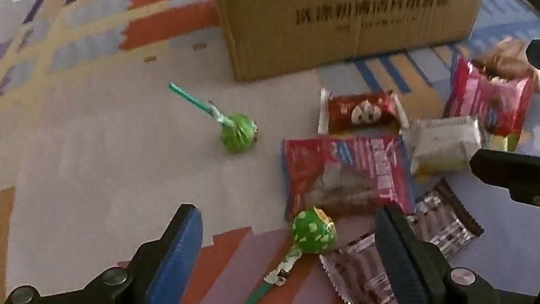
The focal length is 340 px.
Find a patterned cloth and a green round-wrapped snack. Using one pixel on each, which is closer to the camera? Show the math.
Patterned cloth: pixel (60, 155), depth ≈ 23.9 cm
Green round-wrapped snack: pixel (312, 225), depth ≈ 17.4 cm
Depths: 17.4 < 23.9
Closer: green round-wrapped snack
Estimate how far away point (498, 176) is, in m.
0.117
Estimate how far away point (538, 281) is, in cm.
15.5
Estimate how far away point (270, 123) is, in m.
0.247
